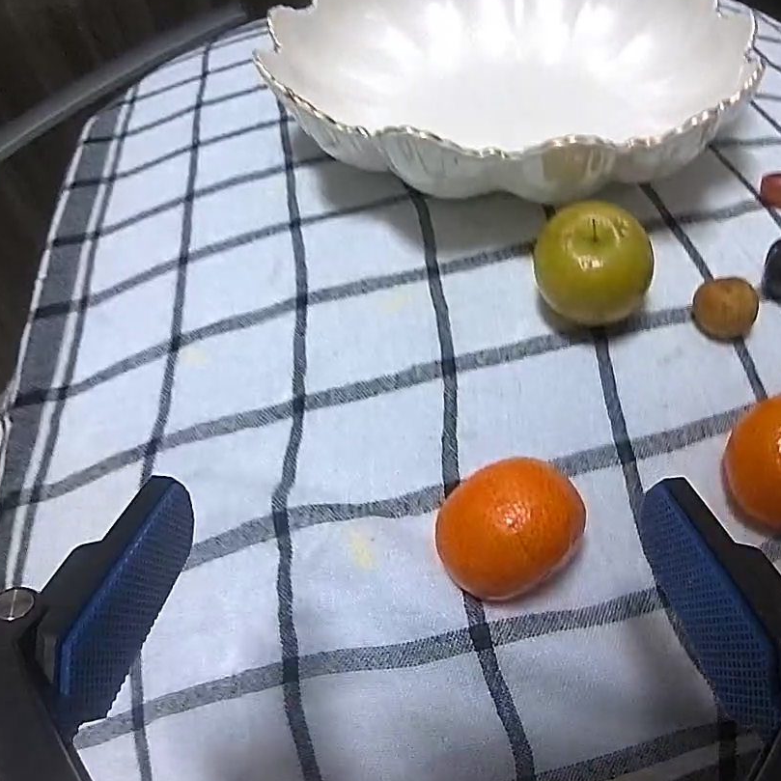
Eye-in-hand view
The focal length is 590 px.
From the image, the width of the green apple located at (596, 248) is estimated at five centimetres.
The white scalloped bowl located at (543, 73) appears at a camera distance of thirty-six centimetres.
